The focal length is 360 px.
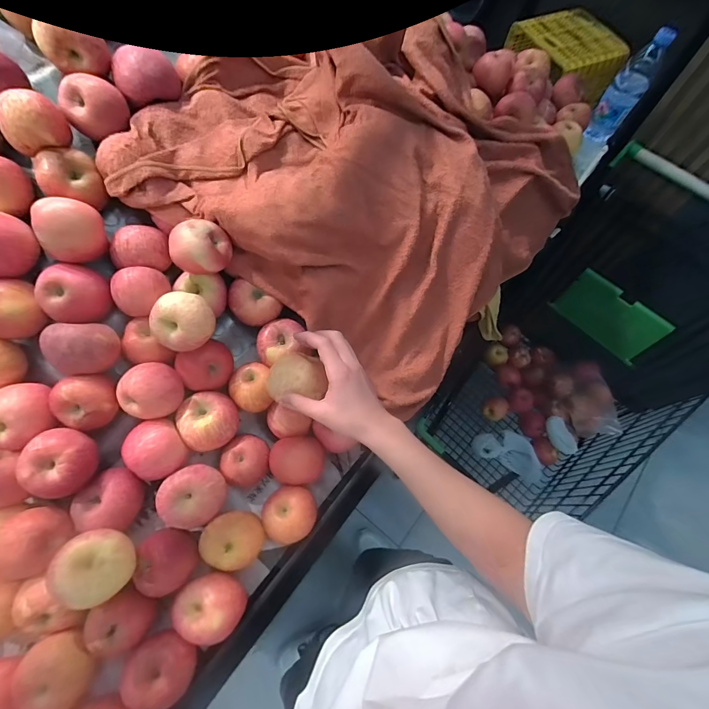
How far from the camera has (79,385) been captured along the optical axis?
450 mm

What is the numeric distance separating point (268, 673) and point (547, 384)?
3.967 ft

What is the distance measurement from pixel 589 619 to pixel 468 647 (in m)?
0.19

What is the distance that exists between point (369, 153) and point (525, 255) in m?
0.33

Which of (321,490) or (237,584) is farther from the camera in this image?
(321,490)

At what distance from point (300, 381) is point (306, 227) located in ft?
0.66

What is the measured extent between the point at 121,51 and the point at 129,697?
79.3 cm

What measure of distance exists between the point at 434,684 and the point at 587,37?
2249 mm

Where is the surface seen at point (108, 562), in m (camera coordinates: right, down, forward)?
(-0.276, 0.234, 0.406)

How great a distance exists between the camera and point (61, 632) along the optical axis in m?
0.41

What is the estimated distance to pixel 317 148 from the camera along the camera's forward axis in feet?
1.83

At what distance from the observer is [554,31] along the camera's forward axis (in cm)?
155.0

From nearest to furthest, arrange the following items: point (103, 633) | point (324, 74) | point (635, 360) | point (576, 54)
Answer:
point (103, 633), point (324, 74), point (635, 360), point (576, 54)

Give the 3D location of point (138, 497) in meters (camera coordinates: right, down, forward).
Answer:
(-0.285, 0.189, 0.478)

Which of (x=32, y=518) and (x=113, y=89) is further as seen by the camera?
(x=113, y=89)

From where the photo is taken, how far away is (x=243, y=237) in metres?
0.49

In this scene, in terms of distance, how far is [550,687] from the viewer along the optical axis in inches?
7.99

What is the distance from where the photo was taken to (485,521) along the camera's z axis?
0.39 metres

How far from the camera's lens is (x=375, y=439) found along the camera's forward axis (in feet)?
1.42

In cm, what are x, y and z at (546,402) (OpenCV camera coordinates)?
(53.9, 13.6, 101.5)

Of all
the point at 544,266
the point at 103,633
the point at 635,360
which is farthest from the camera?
the point at 544,266

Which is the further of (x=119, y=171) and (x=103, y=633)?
(x=119, y=171)

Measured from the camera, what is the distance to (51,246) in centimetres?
44.7
